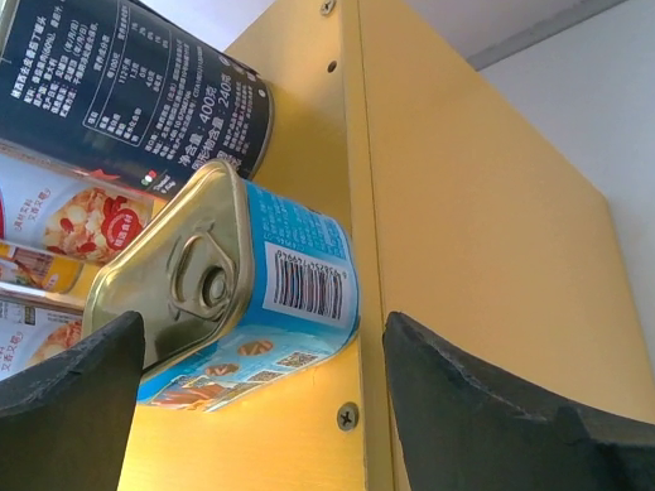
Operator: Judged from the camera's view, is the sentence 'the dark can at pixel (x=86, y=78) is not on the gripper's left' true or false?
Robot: false
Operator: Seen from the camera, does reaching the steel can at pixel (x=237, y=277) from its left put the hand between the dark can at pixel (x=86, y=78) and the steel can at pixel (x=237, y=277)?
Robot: yes
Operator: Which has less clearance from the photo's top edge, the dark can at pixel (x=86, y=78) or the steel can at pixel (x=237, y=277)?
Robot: the dark can
